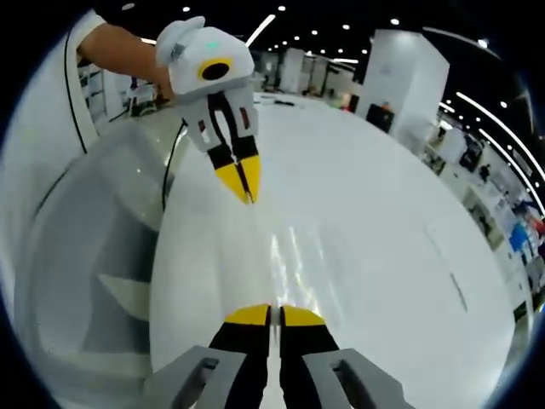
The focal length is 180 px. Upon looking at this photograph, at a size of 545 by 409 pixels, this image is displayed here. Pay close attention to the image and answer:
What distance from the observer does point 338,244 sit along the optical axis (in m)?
0.279

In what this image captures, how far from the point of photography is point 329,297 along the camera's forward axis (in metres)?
0.214

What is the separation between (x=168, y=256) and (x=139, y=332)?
4.72 inches

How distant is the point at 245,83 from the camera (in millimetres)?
130

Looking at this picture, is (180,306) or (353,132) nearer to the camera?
(180,306)

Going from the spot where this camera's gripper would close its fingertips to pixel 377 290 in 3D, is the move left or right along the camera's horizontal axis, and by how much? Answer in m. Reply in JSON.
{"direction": "right", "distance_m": 0.147}

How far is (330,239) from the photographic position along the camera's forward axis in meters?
0.284

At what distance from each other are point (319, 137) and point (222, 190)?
1.515 ft

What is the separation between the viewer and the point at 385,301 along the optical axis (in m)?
0.211

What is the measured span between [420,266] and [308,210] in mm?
261

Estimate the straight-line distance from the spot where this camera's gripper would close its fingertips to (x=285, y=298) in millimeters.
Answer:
94

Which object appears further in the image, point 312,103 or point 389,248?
point 312,103

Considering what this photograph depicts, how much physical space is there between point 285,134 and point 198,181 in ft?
1.231

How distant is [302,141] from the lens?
21.95 inches

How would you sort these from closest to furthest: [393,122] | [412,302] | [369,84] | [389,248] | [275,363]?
[275,363] → [412,302] → [389,248] → [393,122] → [369,84]

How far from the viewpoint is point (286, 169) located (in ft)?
1.361

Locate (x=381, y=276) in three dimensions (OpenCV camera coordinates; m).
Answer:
(0.175, 0.098, 0.241)

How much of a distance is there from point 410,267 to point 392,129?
224.0cm

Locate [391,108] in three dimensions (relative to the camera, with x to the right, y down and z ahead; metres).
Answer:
(1.530, -1.395, 1.658)

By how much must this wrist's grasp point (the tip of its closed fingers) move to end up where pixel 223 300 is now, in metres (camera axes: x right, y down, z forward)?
(-0.072, 0.047, 0.068)

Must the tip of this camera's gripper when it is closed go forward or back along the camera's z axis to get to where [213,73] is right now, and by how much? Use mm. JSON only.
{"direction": "back", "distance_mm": 23}

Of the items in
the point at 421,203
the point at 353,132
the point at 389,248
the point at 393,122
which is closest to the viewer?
the point at 389,248

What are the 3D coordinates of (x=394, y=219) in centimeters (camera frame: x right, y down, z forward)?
(27.6, 0.8, 34.5)

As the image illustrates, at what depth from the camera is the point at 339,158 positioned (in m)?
0.511

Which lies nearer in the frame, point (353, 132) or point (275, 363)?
point (275, 363)

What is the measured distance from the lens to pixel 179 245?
9.35 inches

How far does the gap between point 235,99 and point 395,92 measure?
259.1 cm
